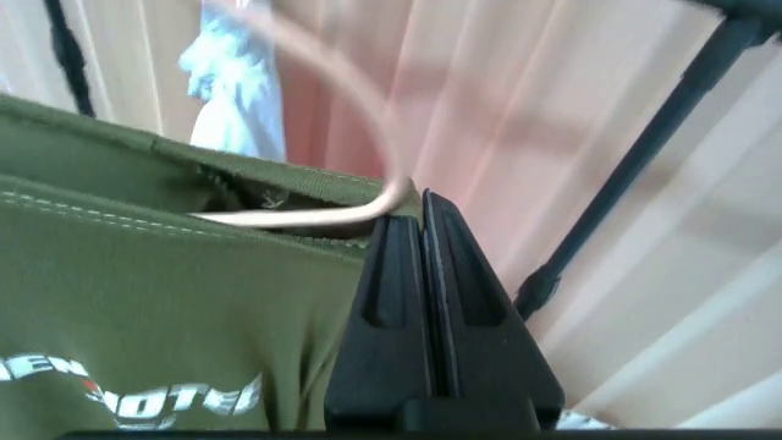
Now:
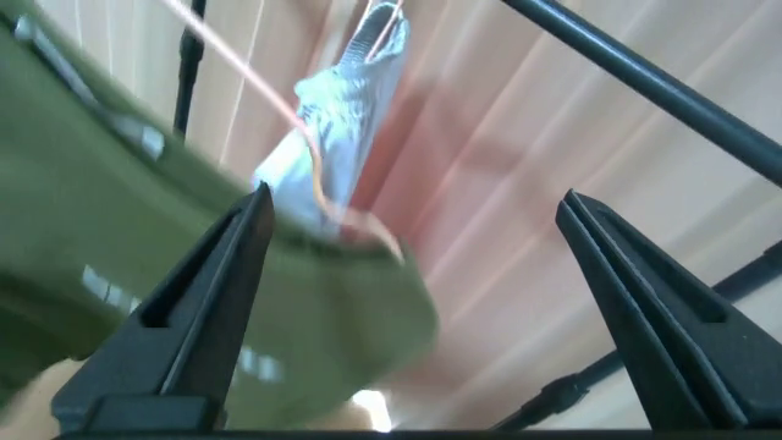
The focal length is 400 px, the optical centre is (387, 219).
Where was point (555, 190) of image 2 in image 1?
[493, 93]
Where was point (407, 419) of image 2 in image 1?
hidden
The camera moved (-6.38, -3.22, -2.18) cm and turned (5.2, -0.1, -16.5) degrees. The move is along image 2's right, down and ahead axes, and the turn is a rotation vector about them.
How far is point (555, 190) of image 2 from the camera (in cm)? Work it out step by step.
Match in image 1: (493, 93)
Lens distortion: small
Corrected for the turn = (493, 93) rotated by (-5.2, 0.1, 16.5) degrees = (517, 166)
Parallax in x = 517 - 555 = -38 px
Pixels from centre = 517 - 387 = 130 px
Depth = (focal length * move right - pixels from centre * move ahead) / parallax = (400 * (-6.38) - 130 * (-2.18)) / (-38) = (-2552 - (-283.4)) / (-38) = -2268.6 / (-38) = 59.7 cm
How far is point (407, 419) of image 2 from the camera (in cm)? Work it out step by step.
Match in image 1: hidden, so can't triangulate
Depth ~ 116.2 cm
